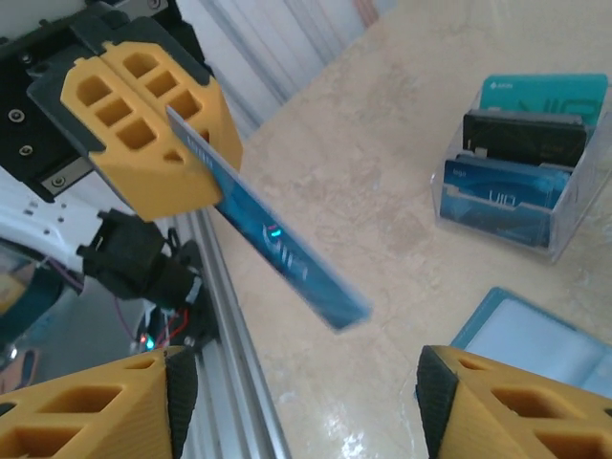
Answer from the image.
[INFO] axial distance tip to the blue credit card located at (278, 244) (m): 0.040
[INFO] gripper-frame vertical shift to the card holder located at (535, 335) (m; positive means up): -0.107
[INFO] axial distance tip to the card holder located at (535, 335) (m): 0.126
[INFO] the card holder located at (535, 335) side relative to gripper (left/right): right
